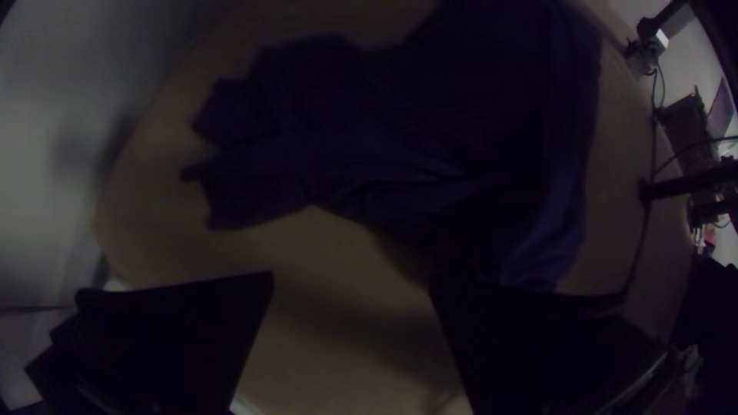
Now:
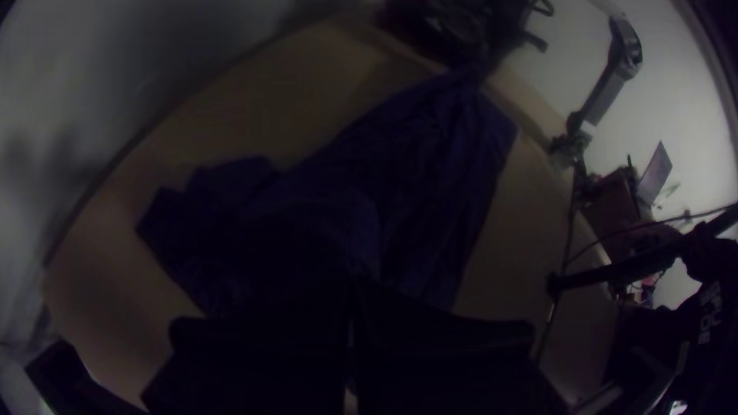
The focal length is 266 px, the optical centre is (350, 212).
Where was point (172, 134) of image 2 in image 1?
[227, 34]
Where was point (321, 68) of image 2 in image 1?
out of view
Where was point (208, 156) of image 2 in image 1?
[270, 42]
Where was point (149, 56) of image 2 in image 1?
out of view
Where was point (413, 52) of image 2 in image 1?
out of view
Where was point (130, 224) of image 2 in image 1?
[185, 125]
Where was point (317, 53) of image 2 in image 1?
out of view
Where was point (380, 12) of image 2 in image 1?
out of view
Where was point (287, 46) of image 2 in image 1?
out of view
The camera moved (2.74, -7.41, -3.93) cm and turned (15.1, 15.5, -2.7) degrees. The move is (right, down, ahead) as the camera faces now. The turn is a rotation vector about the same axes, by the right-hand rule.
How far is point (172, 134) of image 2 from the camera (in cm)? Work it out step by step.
Match in image 1: (227, 34)
Lens distortion: too large to triangulate
Depth ≈ 34.3 cm
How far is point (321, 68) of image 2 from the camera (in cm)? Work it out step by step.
Match in image 1: out of view, so can't triangulate
Depth ≈ 45.0 cm
